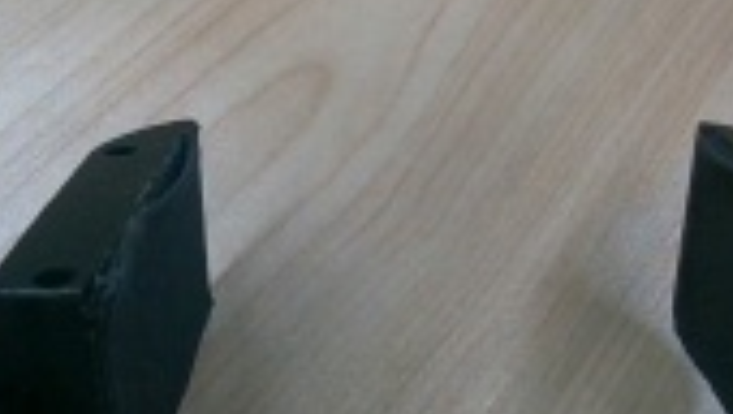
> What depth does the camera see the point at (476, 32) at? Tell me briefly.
12.8 cm or so.
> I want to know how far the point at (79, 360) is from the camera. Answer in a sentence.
That's 6.7 cm.
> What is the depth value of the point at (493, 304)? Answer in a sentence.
Its depth is about 10.9 cm.
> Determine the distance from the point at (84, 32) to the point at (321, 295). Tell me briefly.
roughly 4.8 cm
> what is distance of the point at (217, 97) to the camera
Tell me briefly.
12.1 cm from the camera.
